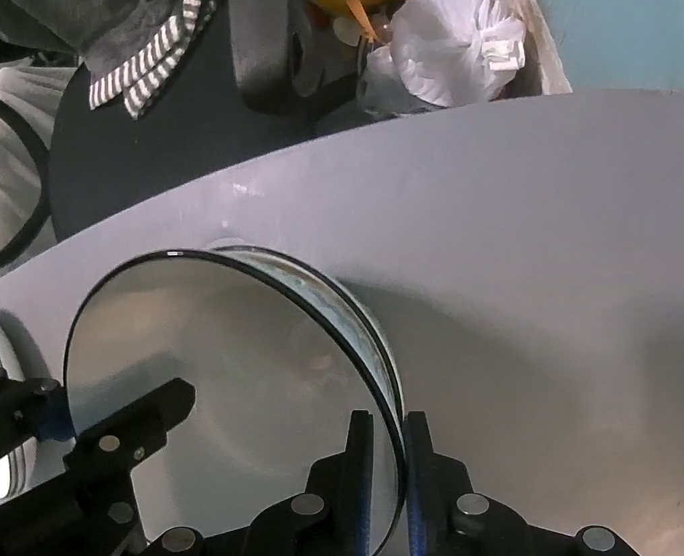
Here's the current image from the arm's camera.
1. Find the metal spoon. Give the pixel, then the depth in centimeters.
not in view
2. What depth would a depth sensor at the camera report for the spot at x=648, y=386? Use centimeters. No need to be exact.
about 14 cm
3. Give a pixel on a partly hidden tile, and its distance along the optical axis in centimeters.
not visible
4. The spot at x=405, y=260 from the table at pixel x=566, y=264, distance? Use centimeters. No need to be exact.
about 7 cm
